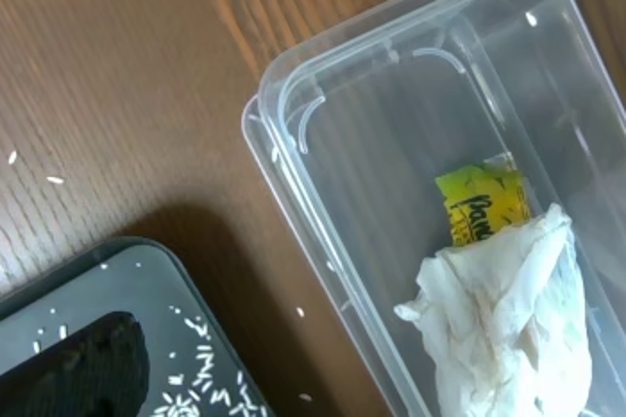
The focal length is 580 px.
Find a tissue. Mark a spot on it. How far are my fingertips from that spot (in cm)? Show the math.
Where the fingertips would meet: at (382, 341), depth ~ 9.5 cm
Tissue: at (496, 312), depth ~ 29.7 cm
Ahead = object depth - fingertip depth = 29.7 - 9.5 = 20.2 cm
Right of the fingertips ~ 5.6 cm
Down from the fingertips ~ 5.7 cm
Distance = sqrt(ahead**2 + right**2 + down**2) = sqrt(20.2**2 + 5.6**2 + 5.7**2) = 21.7 cm
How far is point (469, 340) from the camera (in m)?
0.30
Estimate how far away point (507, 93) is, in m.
0.34
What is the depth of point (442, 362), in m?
0.31
